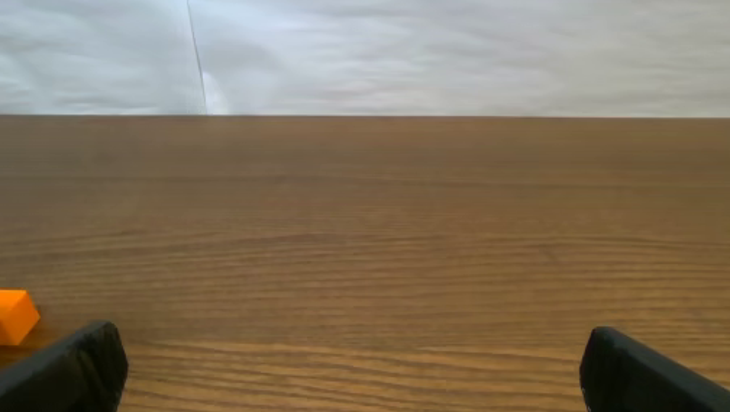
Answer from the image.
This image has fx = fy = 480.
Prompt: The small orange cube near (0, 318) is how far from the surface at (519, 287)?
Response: Around 360mm, point to point.

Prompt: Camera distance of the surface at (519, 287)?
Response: It's 364mm away.

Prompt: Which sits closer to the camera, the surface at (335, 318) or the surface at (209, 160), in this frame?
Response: The surface at (335, 318) sits closer.

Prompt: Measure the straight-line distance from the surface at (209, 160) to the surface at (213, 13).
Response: My estimate is 185mm.

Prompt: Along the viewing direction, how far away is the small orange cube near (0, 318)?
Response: It's 300mm away.

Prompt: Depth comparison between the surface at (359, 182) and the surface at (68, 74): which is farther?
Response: I'd go with the surface at (68, 74).

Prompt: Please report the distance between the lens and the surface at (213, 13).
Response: 568mm or so.

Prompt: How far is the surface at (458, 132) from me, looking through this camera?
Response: The depth is 595mm.

